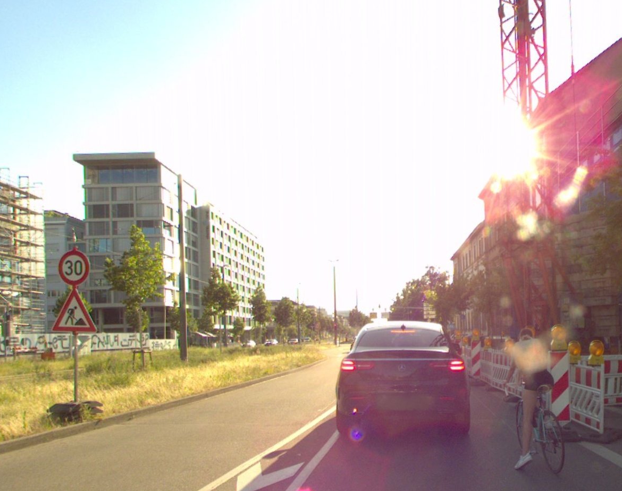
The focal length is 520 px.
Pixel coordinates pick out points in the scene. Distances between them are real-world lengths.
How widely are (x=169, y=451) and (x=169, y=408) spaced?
13.8 feet

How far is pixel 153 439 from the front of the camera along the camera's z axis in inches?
304

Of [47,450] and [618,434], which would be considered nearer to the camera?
[618,434]

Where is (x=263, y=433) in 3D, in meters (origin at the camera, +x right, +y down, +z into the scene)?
(-0.69, 2.87, 7.88)

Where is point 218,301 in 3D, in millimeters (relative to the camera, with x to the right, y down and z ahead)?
(-5207, 3434, 31983)

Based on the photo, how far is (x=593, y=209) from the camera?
1161 cm

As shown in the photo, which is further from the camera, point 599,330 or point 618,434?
point 599,330

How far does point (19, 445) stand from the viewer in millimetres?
7492

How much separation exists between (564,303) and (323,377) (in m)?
8.70

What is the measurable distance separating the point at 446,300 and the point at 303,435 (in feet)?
119

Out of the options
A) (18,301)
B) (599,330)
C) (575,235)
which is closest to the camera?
(599,330)

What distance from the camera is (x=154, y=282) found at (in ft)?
73.9

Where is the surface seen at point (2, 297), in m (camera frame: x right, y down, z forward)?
(-35.33, 6.69, 68.26)

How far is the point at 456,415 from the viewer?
708 cm

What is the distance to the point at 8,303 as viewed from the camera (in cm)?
6871

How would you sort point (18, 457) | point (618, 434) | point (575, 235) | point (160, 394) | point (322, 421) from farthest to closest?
point (575, 235)
point (160, 394)
point (322, 421)
point (18, 457)
point (618, 434)

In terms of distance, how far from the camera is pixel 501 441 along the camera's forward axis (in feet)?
21.7

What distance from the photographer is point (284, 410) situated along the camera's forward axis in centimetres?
1028

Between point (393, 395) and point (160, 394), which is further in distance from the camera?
point (160, 394)

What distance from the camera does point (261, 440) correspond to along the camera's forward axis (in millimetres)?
7384

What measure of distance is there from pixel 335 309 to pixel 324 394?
6166cm

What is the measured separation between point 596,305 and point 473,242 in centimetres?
4339

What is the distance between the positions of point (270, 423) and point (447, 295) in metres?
35.8
